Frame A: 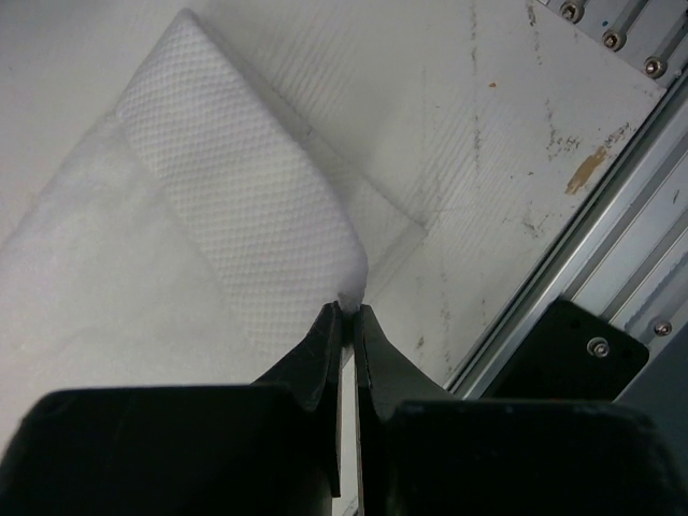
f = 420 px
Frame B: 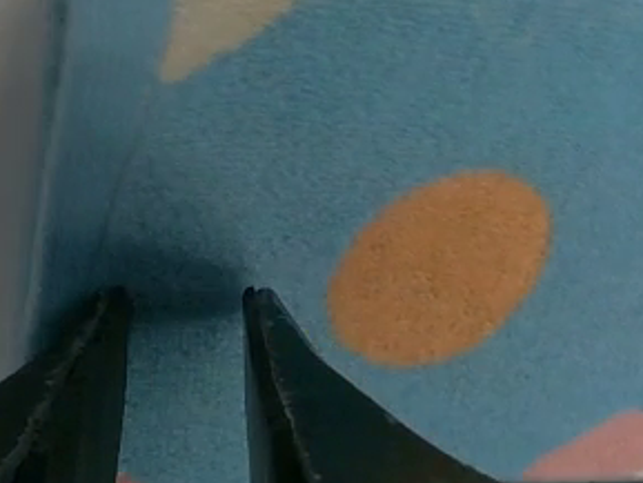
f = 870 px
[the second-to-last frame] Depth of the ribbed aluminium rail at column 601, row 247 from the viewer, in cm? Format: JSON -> {"result_cm": 25.6}
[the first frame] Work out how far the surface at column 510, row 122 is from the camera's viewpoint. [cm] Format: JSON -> {"result_cm": 24.0}
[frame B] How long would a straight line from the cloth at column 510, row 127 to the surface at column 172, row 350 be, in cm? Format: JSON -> {"result_cm": 7.6}
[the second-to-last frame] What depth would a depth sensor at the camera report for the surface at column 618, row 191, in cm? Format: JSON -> {"result_cm": 24.7}
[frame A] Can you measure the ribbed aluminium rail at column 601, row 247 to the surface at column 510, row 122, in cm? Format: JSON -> {"result_cm": 9.6}
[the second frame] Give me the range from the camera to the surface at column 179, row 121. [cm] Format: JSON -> {"result_cm": 13.6}
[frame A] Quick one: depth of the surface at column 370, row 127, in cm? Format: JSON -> {"result_cm": 24.4}
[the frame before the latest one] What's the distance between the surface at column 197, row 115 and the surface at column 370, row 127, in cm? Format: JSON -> {"result_cm": 9.7}
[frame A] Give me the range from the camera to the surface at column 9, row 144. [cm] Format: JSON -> {"result_cm": 25.9}
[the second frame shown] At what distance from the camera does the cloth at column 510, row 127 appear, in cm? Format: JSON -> {"result_cm": 16.6}
